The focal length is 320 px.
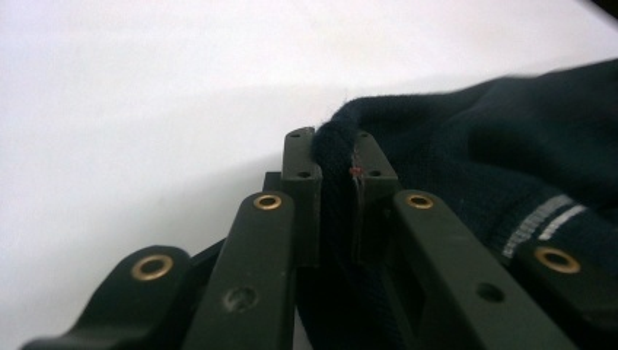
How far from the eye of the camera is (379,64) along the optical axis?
0.25 meters

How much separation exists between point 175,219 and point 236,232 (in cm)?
8.3

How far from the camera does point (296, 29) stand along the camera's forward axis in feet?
0.80

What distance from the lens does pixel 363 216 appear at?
8.9 cm

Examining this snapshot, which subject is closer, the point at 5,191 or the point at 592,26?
the point at 5,191

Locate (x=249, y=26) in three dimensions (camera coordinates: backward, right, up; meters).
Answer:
(-0.230, -0.043, 0.108)

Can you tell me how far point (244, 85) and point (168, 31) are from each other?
0.206 feet

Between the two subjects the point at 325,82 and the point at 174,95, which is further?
the point at 325,82

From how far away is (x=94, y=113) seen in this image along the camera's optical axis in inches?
6.07

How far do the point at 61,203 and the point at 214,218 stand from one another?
0.06m

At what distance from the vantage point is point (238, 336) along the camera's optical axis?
45mm

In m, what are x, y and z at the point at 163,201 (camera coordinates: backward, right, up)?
(-0.141, -0.065, -0.012)

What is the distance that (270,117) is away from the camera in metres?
0.19

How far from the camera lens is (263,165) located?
166 mm

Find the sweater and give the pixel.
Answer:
(467,137)

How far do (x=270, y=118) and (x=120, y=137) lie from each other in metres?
0.08

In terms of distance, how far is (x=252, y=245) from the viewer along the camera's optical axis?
6.4cm

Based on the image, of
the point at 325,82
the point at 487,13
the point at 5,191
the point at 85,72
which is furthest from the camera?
the point at 487,13
